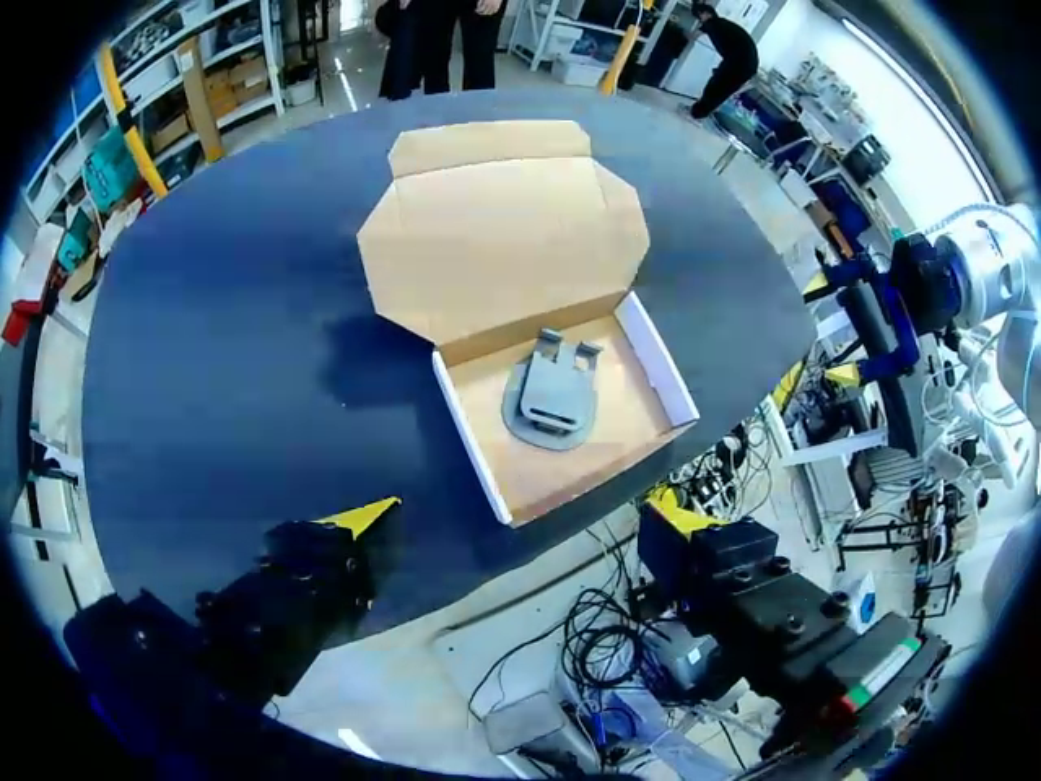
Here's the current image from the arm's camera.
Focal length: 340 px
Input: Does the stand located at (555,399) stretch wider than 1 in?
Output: yes
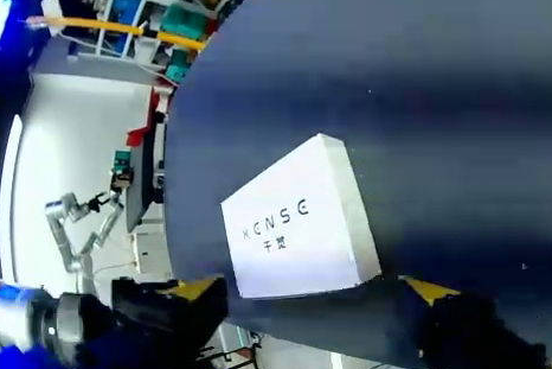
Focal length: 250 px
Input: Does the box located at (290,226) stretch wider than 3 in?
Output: yes
